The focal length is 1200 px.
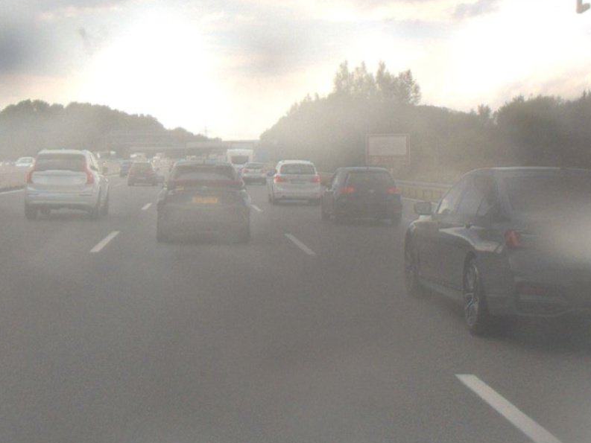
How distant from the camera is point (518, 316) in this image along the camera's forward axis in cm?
944

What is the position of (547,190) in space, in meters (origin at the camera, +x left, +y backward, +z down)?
(-1.96, -9.53, -0.24)

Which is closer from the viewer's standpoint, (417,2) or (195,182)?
(195,182)

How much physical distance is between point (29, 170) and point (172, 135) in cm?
866

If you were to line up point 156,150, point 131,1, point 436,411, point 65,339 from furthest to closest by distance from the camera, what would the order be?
point 131,1
point 156,150
point 65,339
point 436,411

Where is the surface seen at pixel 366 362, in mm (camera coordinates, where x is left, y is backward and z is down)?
(-558, -9686, 1060)

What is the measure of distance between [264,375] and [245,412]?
1350 millimetres

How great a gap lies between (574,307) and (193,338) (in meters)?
3.34

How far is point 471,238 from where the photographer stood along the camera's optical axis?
961cm

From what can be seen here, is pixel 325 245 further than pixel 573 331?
Yes

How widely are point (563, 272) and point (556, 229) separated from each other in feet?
1.09

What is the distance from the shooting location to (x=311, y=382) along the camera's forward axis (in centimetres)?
879

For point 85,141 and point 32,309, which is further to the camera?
point 85,141

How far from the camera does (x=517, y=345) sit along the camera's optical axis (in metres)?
9.50

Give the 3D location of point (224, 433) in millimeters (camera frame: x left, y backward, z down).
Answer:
(413, -7001, 1166)

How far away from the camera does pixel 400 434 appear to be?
281 inches

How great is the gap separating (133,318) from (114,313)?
0.47 m

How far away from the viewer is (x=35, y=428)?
23.2 feet

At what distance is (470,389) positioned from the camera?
28.8ft

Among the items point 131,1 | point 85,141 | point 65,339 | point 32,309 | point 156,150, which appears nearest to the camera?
point 65,339

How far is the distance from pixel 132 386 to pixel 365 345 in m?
2.84

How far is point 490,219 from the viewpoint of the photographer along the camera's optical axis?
31.5ft

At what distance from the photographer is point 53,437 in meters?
6.83
